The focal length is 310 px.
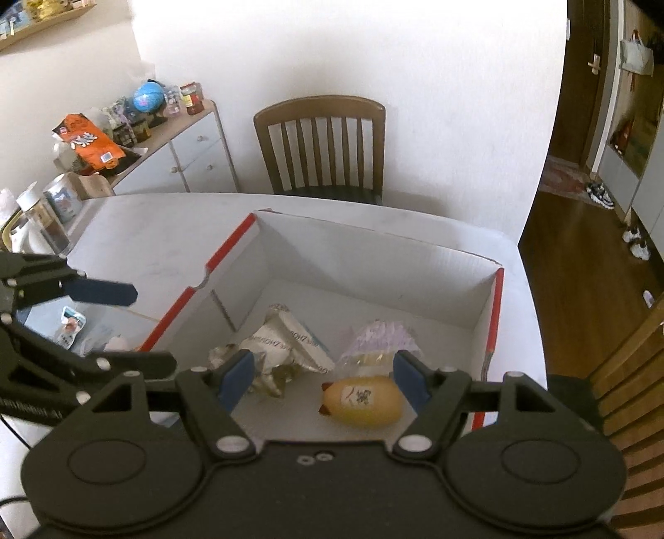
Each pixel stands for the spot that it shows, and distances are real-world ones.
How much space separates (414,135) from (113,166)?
0.950m

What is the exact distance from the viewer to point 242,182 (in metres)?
1.275

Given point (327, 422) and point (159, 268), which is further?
point (159, 268)

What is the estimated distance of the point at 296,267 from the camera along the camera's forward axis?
37.2cm

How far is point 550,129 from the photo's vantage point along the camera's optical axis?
73.9 centimetres

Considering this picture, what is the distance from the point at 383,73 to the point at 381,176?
0.368 m

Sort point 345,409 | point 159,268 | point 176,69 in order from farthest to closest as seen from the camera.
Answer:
point 176,69 > point 159,268 > point 345,409

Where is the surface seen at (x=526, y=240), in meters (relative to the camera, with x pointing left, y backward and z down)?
(-1.040, -1.376, -0.227)

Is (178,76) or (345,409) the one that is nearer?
(345,409)

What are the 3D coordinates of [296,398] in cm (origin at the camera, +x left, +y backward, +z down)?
(3.2, -28.8, 11.3)

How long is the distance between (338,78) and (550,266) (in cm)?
128.6

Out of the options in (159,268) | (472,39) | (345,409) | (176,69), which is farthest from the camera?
(176,69)

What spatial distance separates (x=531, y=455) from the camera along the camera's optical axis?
4.7 centimetres

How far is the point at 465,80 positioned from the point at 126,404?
3.438ft

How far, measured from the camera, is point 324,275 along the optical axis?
0.362m

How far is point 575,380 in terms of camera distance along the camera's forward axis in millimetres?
504

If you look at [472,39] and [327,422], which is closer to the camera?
[327,422]

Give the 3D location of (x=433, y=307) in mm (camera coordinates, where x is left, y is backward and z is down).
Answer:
(-115, -325, 27)

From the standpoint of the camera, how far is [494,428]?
0.058 meters

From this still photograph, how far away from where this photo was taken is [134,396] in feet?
0.219

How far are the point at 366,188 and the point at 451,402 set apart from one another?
1.119 m

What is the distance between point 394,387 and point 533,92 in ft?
3.282

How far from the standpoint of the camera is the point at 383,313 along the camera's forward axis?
0.351 meters
